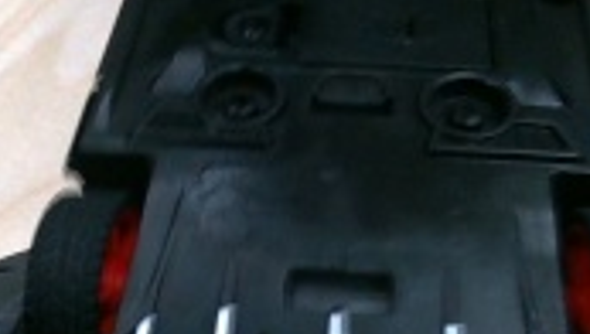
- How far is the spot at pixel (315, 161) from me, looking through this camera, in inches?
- 3.1 in
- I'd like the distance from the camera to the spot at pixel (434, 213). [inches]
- 2.9 in
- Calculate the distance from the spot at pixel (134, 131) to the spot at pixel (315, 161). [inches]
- 0.8 in
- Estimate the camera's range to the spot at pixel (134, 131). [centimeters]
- 8.2 cm
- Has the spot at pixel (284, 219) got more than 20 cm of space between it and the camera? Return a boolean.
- false
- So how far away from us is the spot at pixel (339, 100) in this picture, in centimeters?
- 8.3 cm
